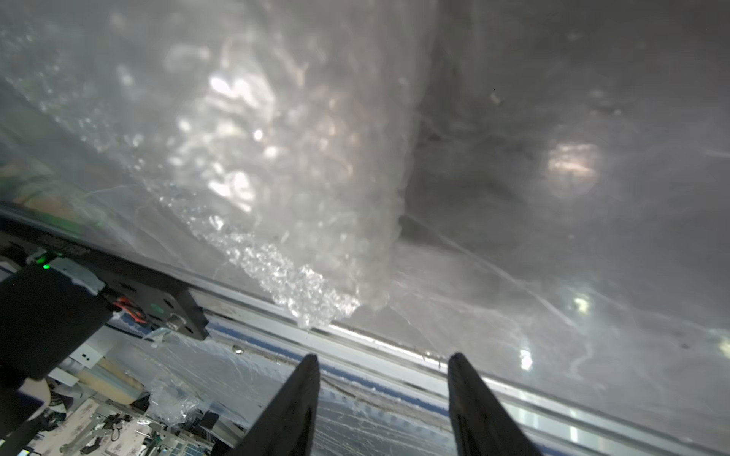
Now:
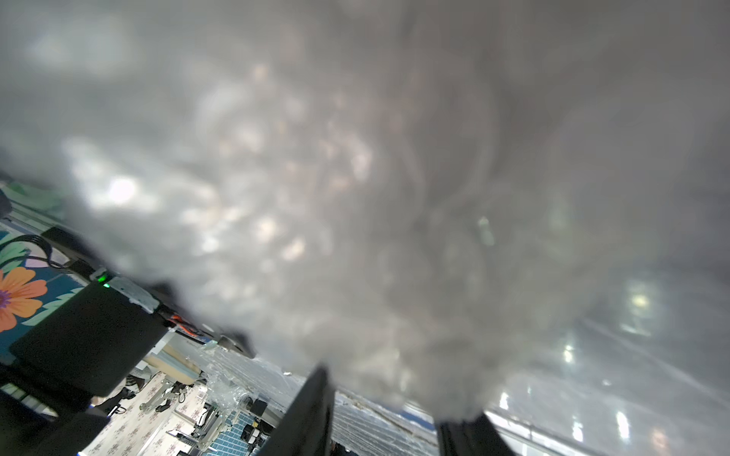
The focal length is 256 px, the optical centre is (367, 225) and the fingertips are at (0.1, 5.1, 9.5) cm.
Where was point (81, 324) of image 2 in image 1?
[21, 307]
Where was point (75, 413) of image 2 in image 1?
[6, 388]
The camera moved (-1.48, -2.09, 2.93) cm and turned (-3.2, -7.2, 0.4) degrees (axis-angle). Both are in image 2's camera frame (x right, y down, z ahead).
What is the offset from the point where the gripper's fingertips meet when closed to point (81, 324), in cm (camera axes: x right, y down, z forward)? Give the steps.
Match in image 1: (21, 307)
Lens distortion: small
Corrected for the turn = (21, 307) rotated by (3.2, 7.2, -0.4) degrees = (103, 283)
Parallax in y = 283 - 324 = -41 px
Pixels from centre = 283 - 225 = 58 px
Depth = (focal length * move down - pixels from centre * move ahead) / parallax = (256 * (-2.09) - 58 * 2.93) / (-41) = (-535.04 - 169.94) / (-41) = -704.98 / (-41) = 17.2 cm
Right of the camera: about -19.3 cm
Down from the camera: about 6.2 cm
From the fingertips = (right, down, depth) - fingertips = (-19.3, 6.2, 17.2) - (0.1, 5.1, 9.5) = (-19.4, 1.1, 7.7) cm
If I closed now, would that point be between the fingertips? no
